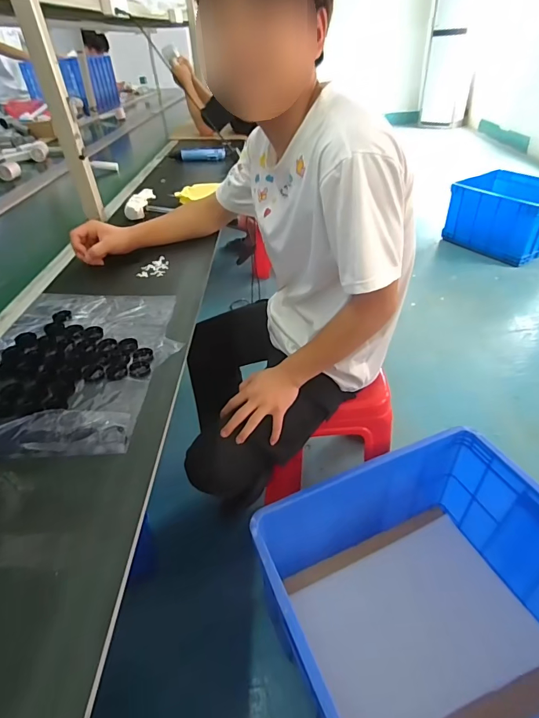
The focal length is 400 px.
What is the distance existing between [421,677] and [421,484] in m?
0.523

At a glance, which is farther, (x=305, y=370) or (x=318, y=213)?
(x=305, y=370)

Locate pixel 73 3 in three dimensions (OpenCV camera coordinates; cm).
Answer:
(-52.2, -94.8, 107.0)

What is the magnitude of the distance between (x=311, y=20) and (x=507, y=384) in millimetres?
1347

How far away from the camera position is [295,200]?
27.52 inches

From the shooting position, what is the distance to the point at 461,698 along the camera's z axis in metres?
1.027

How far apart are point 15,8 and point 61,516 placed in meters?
0.927

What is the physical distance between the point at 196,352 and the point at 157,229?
1.293 feet

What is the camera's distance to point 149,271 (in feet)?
2.687

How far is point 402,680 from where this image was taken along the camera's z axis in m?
1.111

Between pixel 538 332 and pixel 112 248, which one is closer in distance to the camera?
pixel 112 248

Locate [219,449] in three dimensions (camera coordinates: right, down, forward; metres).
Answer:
(-0.094, 0.172, 0.766)

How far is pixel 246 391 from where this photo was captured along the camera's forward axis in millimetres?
792

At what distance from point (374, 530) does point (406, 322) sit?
3.923 ft

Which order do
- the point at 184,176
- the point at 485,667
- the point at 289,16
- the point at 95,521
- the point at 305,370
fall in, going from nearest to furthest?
the point at 95,521 → the point at 289,16 → the point at 305,370 → the point at 485,667 → the point at 184,176

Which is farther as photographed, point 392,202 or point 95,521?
point 392,202

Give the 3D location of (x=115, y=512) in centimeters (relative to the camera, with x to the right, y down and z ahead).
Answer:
(-15.6, 15.5, 40.7)

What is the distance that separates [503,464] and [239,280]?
1.792 meters

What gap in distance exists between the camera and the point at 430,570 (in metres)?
1.125

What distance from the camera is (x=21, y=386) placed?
1.780ft

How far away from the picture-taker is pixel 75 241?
78.6 cm

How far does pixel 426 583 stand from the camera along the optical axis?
3.697 ft

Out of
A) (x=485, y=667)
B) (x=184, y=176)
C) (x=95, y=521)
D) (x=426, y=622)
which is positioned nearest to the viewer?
(x=95, y=521)
